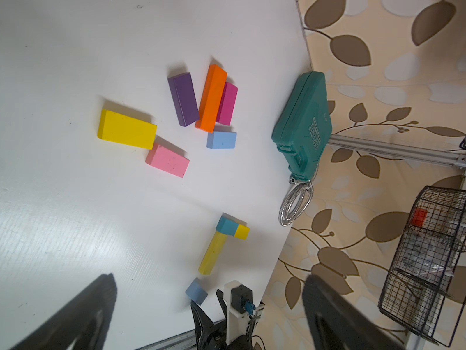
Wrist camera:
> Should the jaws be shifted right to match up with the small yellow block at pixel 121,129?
No.
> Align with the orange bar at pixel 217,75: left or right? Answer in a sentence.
The orange bar at pixel 217,75 is positioned to the gripper's right.
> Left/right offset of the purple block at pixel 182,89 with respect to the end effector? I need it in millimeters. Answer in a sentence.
Measured sideways from the fingers, the position of the purple block at pixel 182,89 is 36 mm left.
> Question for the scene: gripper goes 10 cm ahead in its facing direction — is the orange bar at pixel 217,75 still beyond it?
Yes.
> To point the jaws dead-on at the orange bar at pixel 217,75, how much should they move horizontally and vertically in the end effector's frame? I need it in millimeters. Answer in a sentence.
The sideways and vertical offset from the gripper's axis to the orange bar at pixel 217,75 is 11 mm right and 79 mm up.
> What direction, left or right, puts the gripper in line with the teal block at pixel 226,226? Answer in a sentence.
For alignment with the teal block at pixel 226,226, the direction of travel is right.
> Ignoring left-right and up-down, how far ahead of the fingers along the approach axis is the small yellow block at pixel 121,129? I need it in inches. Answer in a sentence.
The forward offset of the small yellow block at pixel 121,129 from the gripper's fingertips along the approach axis is 5.9 in.
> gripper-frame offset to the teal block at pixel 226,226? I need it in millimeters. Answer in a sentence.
The hand-frame displacement from the fingertips to the teal block at pixel 226,226 is 36 mm right, 194 mm down and 262 mm forward.
